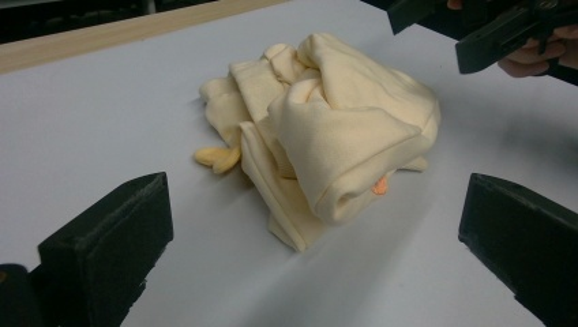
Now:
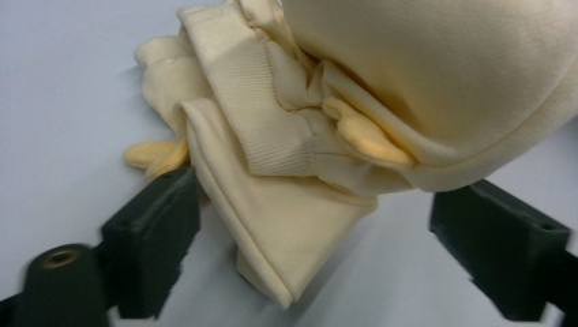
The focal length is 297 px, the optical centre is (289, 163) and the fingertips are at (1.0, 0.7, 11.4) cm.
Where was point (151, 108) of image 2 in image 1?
[211, 126]
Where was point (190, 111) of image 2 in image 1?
[245, 129]
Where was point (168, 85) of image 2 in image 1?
[224, 111]
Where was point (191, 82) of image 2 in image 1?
[238, 110]
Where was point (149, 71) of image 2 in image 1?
[211, 101]
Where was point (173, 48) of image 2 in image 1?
[227, 86]
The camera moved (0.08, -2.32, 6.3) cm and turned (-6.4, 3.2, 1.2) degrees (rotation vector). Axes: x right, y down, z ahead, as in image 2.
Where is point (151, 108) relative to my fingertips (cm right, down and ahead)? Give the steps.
In image 1: (211, 126)
Lens distortion: small
With the camera's turn undone = (211, 126) rotated by (6.4, -3.2, -1.2) degrees = (190, 93)
Disparity in x = 190 − 151 = 39 px
Pixels from centre = 190 − 289 = -99 px
Depth = (focal length × move right − pixels from centre × move ahead) / disparity = (297 × 0.08 − (-99) × 6.3) / 39 = (23.76 − (-623.7)) / 39 = 647.46 / 39 = 16.6 cm
Right of the camera = (x − centre x) × depth / focal length = (151 − 289) × 16.6 / 297 = -7.7 cm
Down from the camera = (y − centre y) × depth / focal length = (108 − 163) × 16.6 / 297 = -3.1 cm
From the fingertips = (right, down, depth) − fingertips = (-7.7, -3.1, 16.6) − (1.0, 0.7, 11.4) = (-8.7, -3.8, 5.2) cm
Between the fingers? no
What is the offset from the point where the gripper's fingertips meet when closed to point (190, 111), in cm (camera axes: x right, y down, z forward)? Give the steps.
In image 1: (245, 129)
Lens distortion: small
With the camera's turn undone = (245, 129) rotated by (6.4, -3.2, -1.2) degrees = (226, 95)
Disparity in x = 226 − 190 = 36 px
Pixels from centre = 226 − 289 = -63 px
Depth = (focal length × move right − pixels from centre × move ahead) / disparity = (297 × 0.08 − (-63) × 6.3) / 36 = (23.76 − (-396.9)) / 36 = 420.66 / 36 = 11.7 cm
Right of the camera = (x − centre x) × depth / focal length = (190 − 289) × 11.7 / 297 = -3.9 cm
Down from the camera = (y − centre y) × depth / focal length = (111 − 163) × 11.7 / 297 = -2.0 cm
From the fingertips = (right, down, depth) − fingertips = (-3.9, -2.0, 11.7) − (1.0, 0.7, 11.4) = (-4.9, -2.7, 0.3) cm
Between the fingers? no
